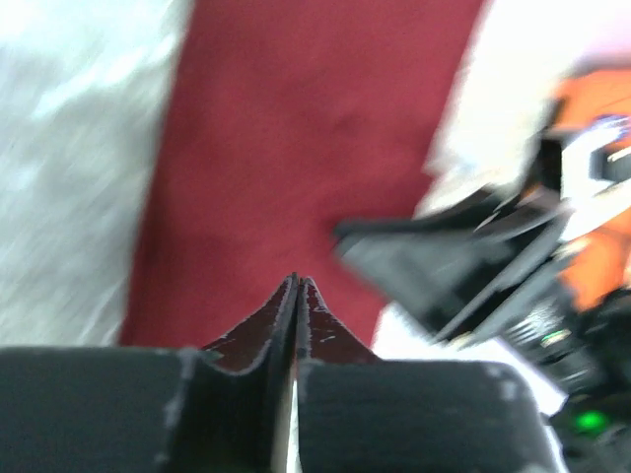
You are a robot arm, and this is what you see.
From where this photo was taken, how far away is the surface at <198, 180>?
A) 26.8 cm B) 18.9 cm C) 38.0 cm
B
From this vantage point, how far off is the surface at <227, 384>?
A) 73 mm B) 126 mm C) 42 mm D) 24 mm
C
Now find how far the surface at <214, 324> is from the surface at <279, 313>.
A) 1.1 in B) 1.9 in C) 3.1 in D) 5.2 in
D
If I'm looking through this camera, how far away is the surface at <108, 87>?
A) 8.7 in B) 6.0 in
B
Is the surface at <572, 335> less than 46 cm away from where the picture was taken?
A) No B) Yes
B
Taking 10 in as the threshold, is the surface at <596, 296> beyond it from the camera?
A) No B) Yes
B
